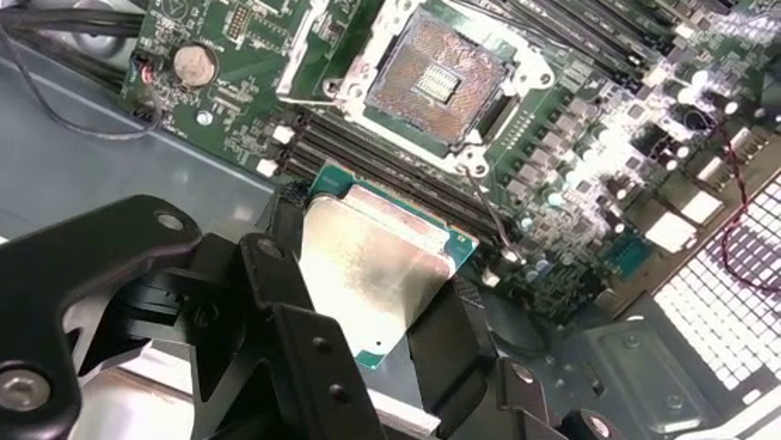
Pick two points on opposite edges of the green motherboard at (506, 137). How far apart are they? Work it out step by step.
True span ≈ 30.3 cm
Edge pixels: (183, 137), (760, 137)
Apparent span = 760 - 183 = 577 px
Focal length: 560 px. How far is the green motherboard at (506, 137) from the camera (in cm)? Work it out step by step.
Distance = focal length × true span / apparent span = 560 × 30.3 / 577 = 29.4 cm
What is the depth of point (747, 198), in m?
0.28
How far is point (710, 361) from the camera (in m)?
0.27
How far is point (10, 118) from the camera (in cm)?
24.4
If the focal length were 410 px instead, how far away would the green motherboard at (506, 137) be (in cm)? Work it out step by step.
Distance = focal length × true span / apparent span = 410 × 30.3 / 577 = 21.5 cm
